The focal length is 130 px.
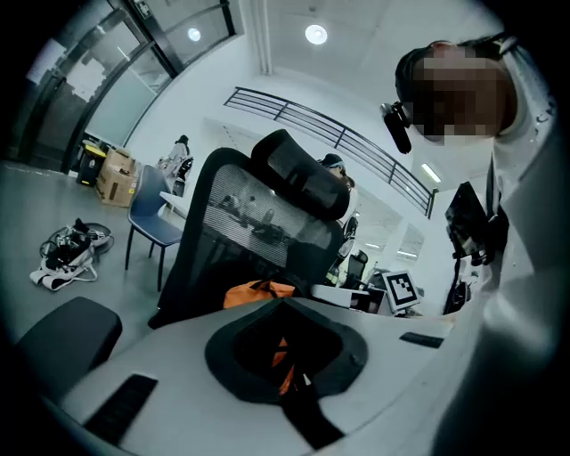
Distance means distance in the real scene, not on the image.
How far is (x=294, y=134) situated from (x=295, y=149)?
2.694m

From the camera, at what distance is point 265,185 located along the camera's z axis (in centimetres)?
38.6

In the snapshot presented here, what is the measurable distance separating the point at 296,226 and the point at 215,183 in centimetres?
27.2

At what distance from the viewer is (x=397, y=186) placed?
2.644 metres

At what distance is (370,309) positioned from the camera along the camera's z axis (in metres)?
0.187

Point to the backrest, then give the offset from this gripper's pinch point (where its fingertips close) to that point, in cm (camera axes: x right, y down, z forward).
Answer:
(240, 223), offset (-12.8, -6.7, 24.2)

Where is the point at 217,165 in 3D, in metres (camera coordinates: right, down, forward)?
(-0.169, -0.159, 0.301)

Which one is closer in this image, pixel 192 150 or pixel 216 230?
pixel 216 230

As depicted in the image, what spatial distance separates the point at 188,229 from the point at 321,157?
2.787 metres

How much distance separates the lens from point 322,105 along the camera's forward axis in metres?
2.666

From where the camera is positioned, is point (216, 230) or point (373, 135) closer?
point (216, 230)

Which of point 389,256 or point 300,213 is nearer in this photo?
point 300,213

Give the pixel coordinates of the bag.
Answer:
(259, 291)

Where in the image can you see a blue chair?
[150,219]

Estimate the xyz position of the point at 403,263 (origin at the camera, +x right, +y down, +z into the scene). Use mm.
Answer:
(5416, 1604, 4934)

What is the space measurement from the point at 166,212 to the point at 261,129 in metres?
2.701

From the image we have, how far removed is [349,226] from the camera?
0.947 meters

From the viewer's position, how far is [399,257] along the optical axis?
5117 mm

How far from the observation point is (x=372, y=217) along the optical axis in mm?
3904

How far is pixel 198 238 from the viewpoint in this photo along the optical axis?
287 mm

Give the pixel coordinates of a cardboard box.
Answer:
(115, 174)
